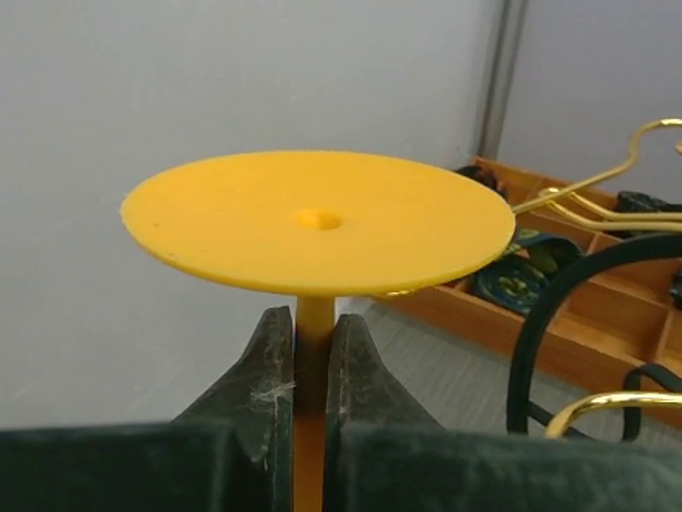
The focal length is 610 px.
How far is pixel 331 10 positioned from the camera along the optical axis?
16.82 inches

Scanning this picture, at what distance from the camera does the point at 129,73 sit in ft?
0.98

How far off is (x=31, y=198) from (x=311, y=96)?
225 mm

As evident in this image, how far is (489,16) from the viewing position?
683 millimetres

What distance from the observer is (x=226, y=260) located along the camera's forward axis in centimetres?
10.2

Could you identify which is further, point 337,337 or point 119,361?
point 119,361

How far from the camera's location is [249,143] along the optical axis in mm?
401

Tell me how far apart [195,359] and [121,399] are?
0.218 feet

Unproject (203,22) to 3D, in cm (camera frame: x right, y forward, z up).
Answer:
(-7.6, 33.0, 12.9)

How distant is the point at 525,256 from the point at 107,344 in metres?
0.38

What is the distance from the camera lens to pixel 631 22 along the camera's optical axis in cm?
64.6

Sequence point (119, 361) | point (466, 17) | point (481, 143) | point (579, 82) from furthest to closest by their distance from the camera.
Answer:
point (481, 143) > point (579, 82) > point (466, 17) > point (119, 361)

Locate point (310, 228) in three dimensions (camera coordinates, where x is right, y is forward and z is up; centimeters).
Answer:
(-0.6, 11.8, 0.5)

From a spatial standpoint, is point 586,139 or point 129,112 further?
point 586,139

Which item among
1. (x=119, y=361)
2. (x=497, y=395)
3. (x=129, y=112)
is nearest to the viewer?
(x=129, y=112)

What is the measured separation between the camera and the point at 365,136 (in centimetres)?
53.7

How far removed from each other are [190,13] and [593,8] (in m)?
0.51

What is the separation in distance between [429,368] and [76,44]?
388 mm

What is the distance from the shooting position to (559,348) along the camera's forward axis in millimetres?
516

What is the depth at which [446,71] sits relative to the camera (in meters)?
0.64

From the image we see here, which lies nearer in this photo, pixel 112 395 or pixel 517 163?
pixel 112 395

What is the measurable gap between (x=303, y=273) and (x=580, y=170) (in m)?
0.73

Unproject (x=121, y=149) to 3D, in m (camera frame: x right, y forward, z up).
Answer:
(-0.115, 0.312, 0.056)
